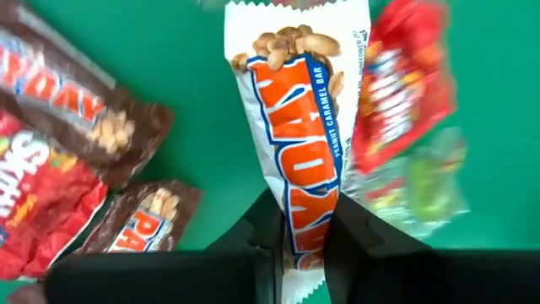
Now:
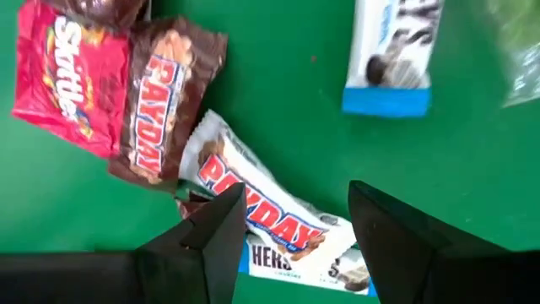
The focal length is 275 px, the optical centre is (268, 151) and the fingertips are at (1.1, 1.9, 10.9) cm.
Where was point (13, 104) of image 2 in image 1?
out of view
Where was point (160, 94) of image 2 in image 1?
[138, 244]
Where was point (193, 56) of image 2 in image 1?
[179, 213]
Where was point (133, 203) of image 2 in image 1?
out of view
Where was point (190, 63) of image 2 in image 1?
[173, 218]
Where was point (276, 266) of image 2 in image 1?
out of view
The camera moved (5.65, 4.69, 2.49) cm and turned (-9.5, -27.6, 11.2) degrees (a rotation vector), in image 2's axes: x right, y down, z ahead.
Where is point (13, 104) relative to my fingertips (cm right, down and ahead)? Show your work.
Match in image 1: out of view, so can't triangulate
Depth ≈ 17.1 cm
Right of the camera ≈ -16.1 cm
Down from the camera ≈ -3.0 cm
Offset = (right, down, depth) − fingertips = (-16.1, -3.0, 17.1) − (1.1, 1.9, 10.9) = (-17.2, -4.9, 6.2) cm
Is that point where the fingertips would close? no
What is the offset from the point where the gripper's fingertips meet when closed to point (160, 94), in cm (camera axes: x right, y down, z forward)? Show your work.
Match in image 1: (138, 244)
Lens distortion: small
Corrected for the turn = (138, 244) rotated by (9.5, 27.6, -11.2) degrees = (294, 198)
Parallax in x = 294 − 160 = 134 px
Pixels from centre = 294 − 268 = 26 px
Depth = (focal length × move right − pixels from centre × move ahead) / parallax = (275 × 5.65 − 26 × 2.49) / 134 = (1553.75 − 64.74) / 134 = 1489.01 / 134 = 11.1 cm
Right of the camera = (x − centre x) × depth / focal length = (160 − 268) × 11.1 / 275 = -4.4 cm
Down from the camera = (y − centre y) × depth / focal length = (94 − 151) × 11.1 / 275 = -2.3 cm
Offset = (right, down, depth) − fingertips = (-4.4, -2.3, 11.1) − (1.1, 1.9, 10.9) = (-5.5, -4.2, 0.2) cm
Is that point where the fingertips would close? no
